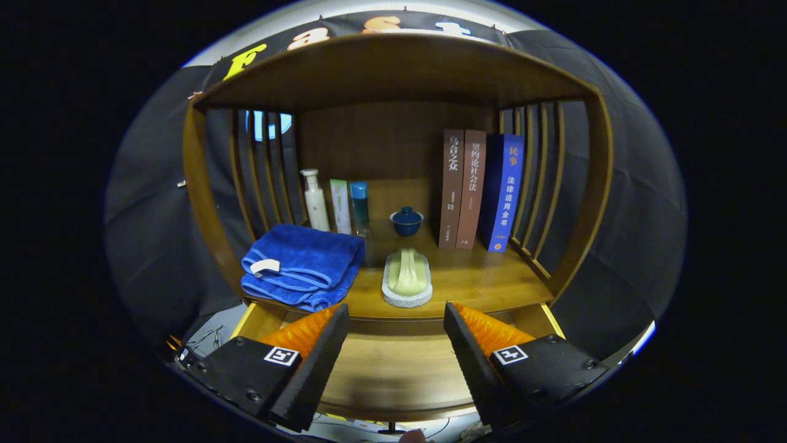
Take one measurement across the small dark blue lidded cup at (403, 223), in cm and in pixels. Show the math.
Actual size ≈ 7.2 cm
Endpoints: (394, 230), (420, 213)
Apparent size = √((420 − 394)² + (230 − 213)²) = 31 px
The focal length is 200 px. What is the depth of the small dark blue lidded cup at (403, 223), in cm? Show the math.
Distance = focal length × actual size / apparent size = 200 × 7.2 / 31 = 46.5 cm
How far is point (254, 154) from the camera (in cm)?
28.2
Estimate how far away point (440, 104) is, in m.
0.402
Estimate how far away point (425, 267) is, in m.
0.312
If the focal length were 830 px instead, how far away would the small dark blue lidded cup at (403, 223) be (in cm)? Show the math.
Distance = focal length × actual size / apparent size = 830 × 7.2 / 31 = 192.8 cm
